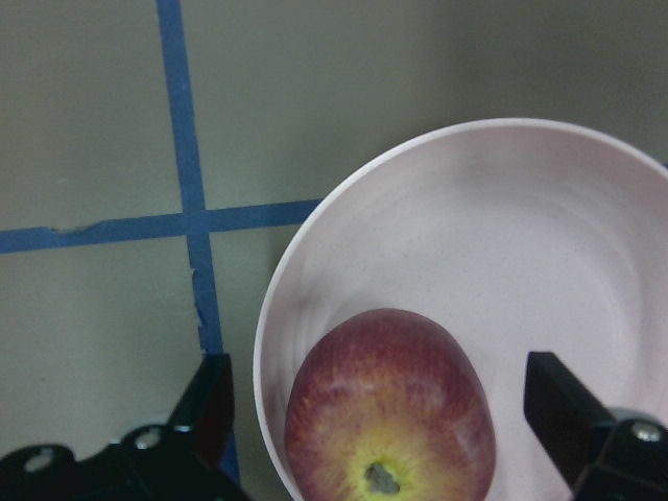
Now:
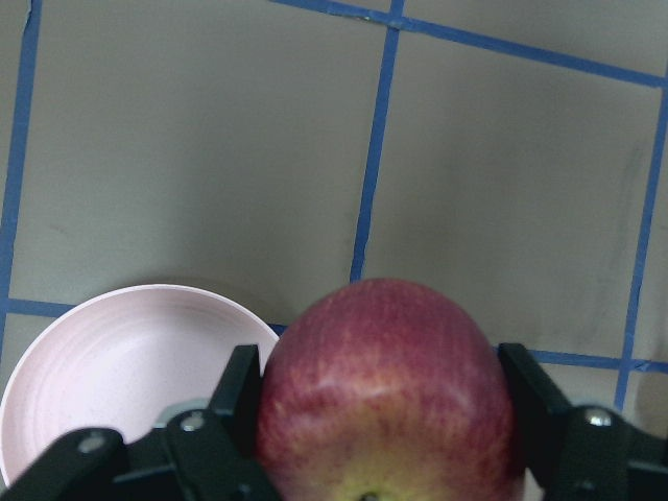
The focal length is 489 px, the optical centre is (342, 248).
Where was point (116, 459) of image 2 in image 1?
on the gripper
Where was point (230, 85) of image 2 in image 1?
out of view
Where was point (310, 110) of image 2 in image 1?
out of view
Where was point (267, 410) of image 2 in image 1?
moved
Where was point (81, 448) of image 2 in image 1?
on the gripper
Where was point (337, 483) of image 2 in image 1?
moved
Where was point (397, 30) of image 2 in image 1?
out of view
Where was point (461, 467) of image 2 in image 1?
moved
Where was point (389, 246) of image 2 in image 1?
out of view
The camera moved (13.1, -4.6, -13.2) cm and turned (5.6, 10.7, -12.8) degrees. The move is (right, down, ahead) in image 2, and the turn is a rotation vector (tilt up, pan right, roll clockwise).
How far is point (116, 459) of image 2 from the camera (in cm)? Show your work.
In image 1: it moves with the camera, so can't triangulate
Depth ≈ 10.0 cm
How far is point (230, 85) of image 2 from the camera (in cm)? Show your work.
In image 1: out of view, so can't triangulate
Depth ≈ 34.5 cm
